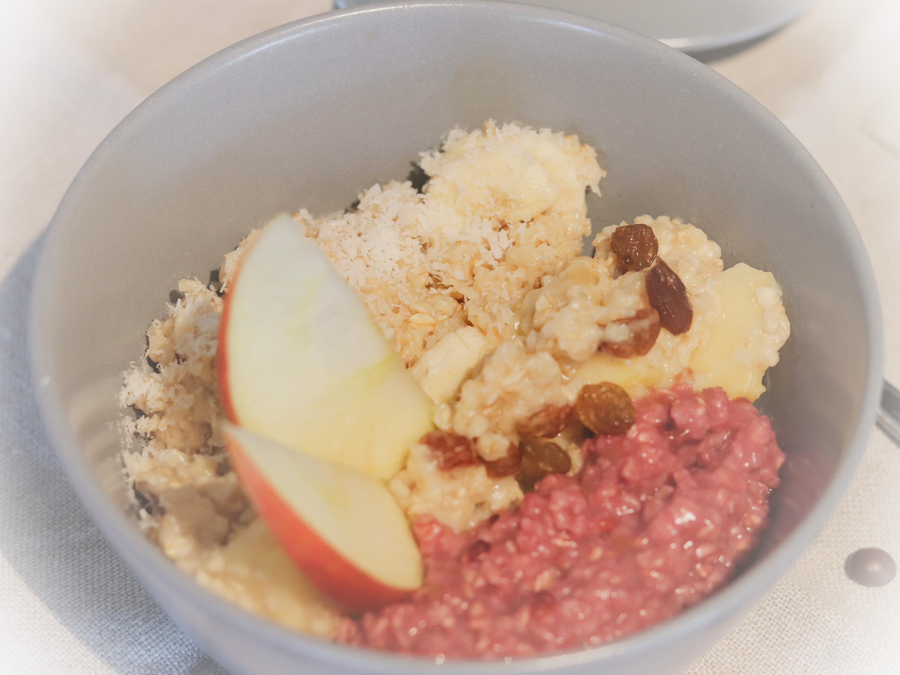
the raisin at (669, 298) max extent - 1.5 cm
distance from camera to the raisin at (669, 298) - 22.8 cm
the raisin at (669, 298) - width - 0.8 cm
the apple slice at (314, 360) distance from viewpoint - 21.1 cm
